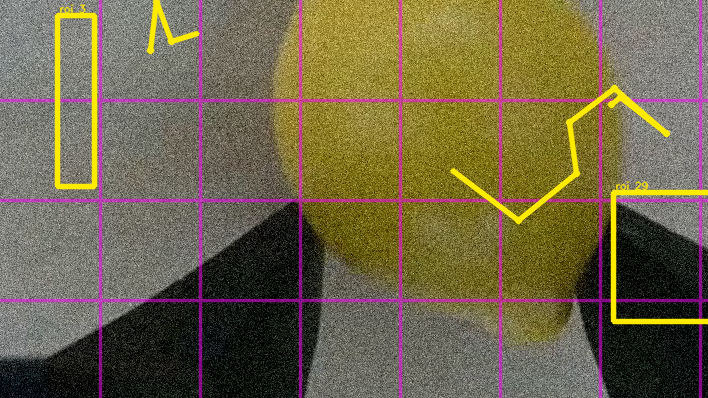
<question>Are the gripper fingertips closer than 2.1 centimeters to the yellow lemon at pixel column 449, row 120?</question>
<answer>no</answer>
